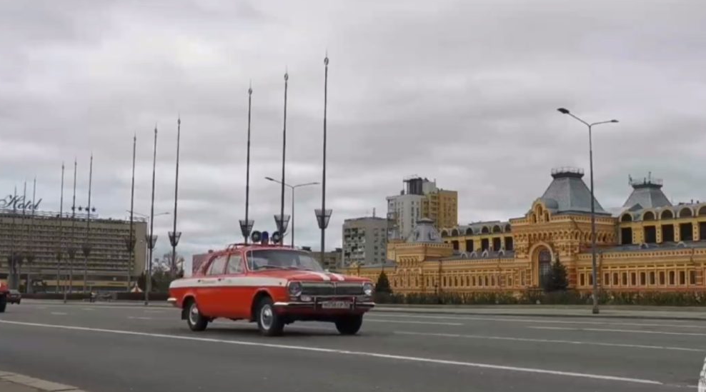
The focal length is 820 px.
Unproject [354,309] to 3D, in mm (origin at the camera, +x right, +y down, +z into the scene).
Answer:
(23, 2362, 16916)

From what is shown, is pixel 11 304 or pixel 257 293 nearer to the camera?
pixel 257 293

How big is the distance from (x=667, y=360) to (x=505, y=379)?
3.12 metres

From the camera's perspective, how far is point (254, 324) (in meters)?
22.4

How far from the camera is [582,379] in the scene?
31.7ft

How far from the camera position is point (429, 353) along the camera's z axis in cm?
1303

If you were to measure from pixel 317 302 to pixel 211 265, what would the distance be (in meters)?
3.97

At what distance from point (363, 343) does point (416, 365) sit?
3639mm

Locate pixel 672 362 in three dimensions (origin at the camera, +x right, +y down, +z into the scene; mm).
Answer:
(4500, 2343, 11323)

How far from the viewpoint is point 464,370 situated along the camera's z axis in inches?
421

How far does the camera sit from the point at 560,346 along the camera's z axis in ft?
45.5

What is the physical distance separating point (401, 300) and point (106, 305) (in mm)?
19866

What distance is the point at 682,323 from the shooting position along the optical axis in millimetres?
23662

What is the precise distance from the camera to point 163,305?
5928cm

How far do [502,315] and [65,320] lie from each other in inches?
612

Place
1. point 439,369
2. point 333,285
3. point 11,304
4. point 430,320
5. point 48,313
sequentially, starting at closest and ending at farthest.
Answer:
1. point 439,369
2. point 333,285
3. point 430,320
4. point 48,313
5. point 11,304

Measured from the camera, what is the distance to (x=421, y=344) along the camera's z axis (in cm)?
1466

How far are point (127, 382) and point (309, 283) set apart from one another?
609 centimetres

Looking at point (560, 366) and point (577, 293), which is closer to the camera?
point (560, 366)

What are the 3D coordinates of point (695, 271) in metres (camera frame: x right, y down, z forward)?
(33.30, 7.36, 78.31)

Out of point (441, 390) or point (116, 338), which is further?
point (116, 338)

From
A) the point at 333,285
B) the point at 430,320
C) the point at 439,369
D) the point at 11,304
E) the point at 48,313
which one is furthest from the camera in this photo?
the point at 11,304

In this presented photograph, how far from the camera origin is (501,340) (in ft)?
50.6
